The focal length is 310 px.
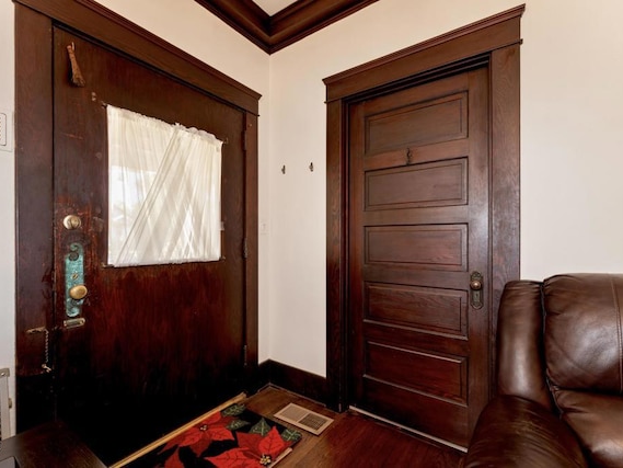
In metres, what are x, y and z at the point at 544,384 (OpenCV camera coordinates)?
(0.82, 0.53, 1.10)

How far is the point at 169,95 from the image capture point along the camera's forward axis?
5.62 ft

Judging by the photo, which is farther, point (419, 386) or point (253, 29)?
point (253, 29)

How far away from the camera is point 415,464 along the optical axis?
5.16 feet

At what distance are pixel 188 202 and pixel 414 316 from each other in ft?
4.85

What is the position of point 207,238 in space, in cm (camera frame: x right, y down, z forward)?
(-65, 3, 190)

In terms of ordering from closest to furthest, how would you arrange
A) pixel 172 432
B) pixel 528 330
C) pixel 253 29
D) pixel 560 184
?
pixel 528 330 → pixel 560 184 → pixel 172 432 → pixel 253 29

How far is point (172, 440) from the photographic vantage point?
1707 millimetres

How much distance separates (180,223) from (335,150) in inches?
42.2

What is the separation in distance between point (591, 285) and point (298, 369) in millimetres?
1758

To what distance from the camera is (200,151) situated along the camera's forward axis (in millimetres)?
1844

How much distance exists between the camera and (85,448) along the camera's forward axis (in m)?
0.84

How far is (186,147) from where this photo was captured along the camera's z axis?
69.4 inches

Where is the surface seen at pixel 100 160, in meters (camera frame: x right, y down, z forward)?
(-1.00, -0.35, 1.44)

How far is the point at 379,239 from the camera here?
196 cm

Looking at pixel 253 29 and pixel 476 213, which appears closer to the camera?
pixel 476 213

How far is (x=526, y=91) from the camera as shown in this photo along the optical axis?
1.50 metres

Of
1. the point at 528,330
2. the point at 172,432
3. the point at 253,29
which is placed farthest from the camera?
the point at 253,29

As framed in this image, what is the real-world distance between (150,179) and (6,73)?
641 millimetres

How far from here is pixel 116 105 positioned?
149 centimetres

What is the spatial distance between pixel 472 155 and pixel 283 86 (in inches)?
56.6

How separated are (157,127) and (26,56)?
1.78 ft

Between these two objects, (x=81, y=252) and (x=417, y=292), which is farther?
(x=417, y=292)
